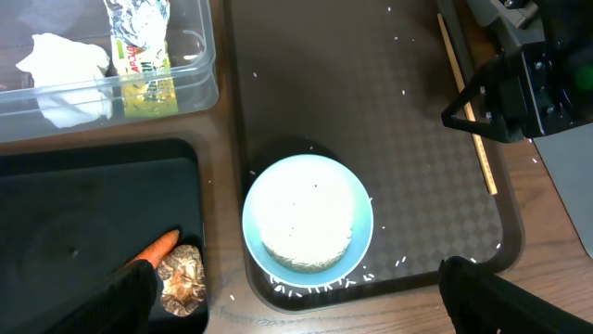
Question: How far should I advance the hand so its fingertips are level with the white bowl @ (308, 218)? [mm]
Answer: 184 mm along the approach axis.

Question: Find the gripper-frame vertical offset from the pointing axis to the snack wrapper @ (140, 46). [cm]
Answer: It's 4.9 cm up.

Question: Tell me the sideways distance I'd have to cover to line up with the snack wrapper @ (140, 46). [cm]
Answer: I'd say 15.9 cm left.

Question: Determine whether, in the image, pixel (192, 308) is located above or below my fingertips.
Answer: In the image, pixel (192, 308) is below the fingertips.

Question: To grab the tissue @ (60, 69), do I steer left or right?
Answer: Confirmed: left.

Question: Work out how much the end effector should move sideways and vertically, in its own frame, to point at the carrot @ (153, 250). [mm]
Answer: Move 136 mm left and 121 mm down.

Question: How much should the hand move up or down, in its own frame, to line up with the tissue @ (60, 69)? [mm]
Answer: It's 27 mm up in the gripper's frame.

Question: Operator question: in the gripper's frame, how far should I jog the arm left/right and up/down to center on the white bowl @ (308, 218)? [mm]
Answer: Move 10 mm right and 111 mm down.

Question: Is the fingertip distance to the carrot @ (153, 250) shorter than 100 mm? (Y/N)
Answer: N.

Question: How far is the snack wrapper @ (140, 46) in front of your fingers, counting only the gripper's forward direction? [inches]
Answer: 9.9 in along the approach axis.

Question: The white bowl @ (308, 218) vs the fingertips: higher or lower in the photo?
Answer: In the photo, the white bowl @ (308, 218) appears higher than the fingertips.

